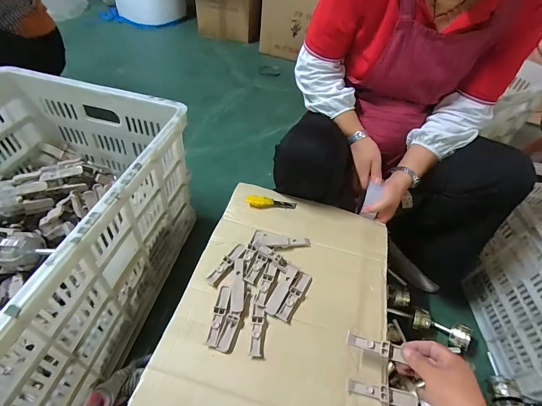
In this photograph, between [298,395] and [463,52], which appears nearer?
[298,395]

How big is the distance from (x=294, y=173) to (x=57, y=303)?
19.33 inches

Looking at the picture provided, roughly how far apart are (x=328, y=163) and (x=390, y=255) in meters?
0.39

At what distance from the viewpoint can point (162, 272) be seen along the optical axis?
78.5 centimetres

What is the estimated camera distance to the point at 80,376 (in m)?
0.53

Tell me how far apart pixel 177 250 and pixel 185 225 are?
7.8 cm

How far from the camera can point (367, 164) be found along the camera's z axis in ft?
2.21

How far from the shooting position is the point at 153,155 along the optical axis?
58.0cm

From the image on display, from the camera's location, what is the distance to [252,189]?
661 millimetres

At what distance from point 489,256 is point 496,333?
0.634ft

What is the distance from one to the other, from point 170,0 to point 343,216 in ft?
7.66

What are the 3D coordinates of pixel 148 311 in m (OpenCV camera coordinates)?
(-0.308, 0.272, 0.737)

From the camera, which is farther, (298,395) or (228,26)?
(228,26)

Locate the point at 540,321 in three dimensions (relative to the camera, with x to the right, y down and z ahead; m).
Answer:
(0.588, 0.257, 0.638)

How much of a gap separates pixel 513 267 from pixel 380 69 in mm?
578

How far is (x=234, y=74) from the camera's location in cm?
164.8

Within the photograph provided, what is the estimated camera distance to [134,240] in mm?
601

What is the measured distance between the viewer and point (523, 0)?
0.54 m

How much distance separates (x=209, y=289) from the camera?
0.50 metres

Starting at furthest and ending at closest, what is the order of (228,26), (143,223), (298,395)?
(228,26) → (143,223) → (298,395)

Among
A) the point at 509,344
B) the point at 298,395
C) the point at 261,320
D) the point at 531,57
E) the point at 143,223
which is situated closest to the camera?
the point at 298,395

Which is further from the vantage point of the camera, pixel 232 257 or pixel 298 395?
pixel 232 257

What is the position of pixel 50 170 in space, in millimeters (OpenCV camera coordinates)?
(-536, -79, 714)
